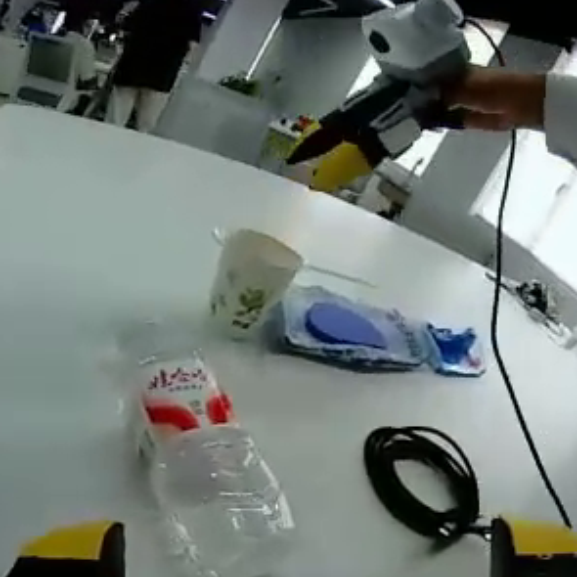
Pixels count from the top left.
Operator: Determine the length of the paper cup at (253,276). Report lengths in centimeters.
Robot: Around 9.3 cm long.
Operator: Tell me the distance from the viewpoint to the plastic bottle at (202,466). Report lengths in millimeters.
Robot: Estimated at 180 mm.
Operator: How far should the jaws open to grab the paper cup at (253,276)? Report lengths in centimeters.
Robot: 5.7 cm, roughly.
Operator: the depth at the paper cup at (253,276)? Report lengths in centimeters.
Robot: Its depth is about 32.3 cm.
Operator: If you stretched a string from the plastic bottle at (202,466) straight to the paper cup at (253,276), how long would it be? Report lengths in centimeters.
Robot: Around 18.0 cm, point to point.
